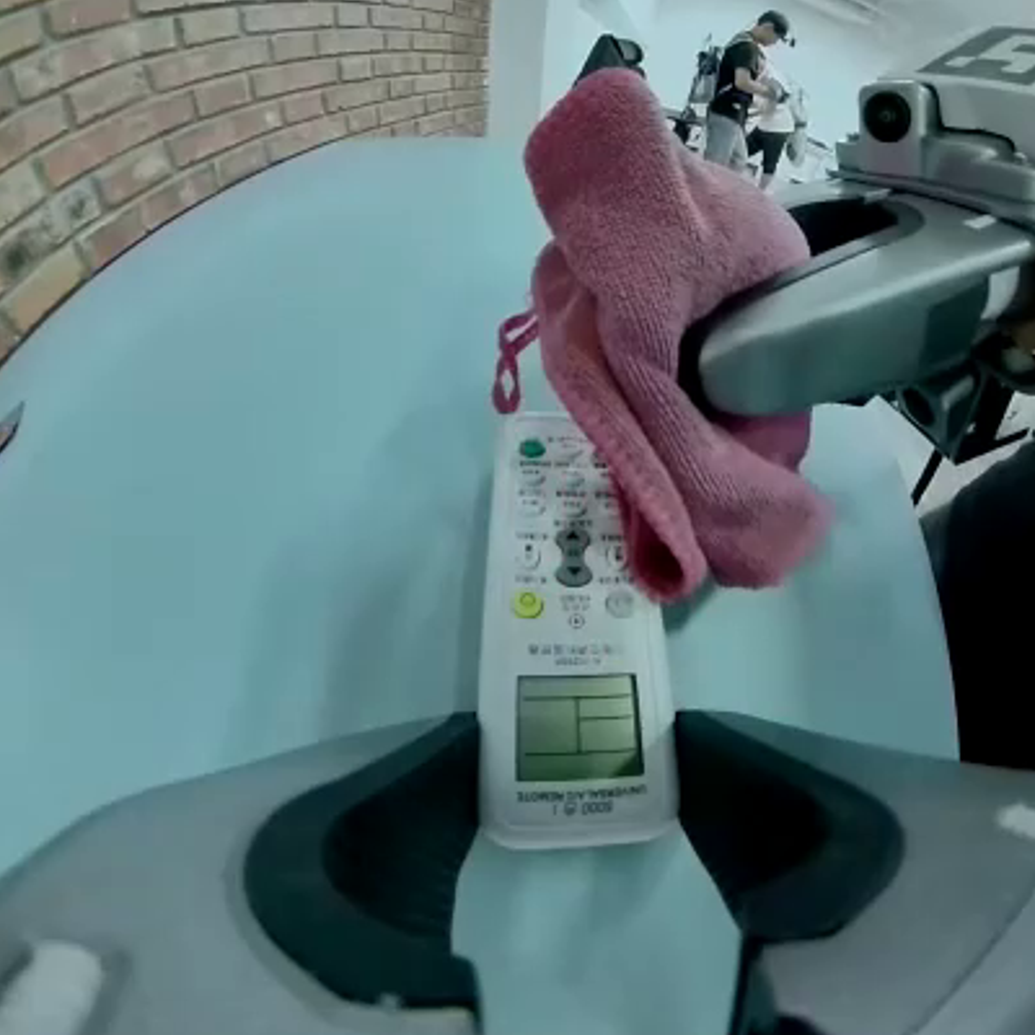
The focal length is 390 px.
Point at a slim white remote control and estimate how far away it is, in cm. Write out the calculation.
Pixel: (573, 650)
Edges: (482, 633), (663, 626)
Apparent size = √((663 − 482)² + (633 − 626)²) = 181 px
Actual size ≈ 4.6 cm
Depth = focal length × actual size / apparent size = 390 × 4.6 / 181 = 9.9 cm
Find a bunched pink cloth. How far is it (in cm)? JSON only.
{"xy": [658, 366], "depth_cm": 9.7}
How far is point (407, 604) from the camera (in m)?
0.11
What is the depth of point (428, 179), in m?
0.31
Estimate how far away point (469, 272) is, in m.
0.21
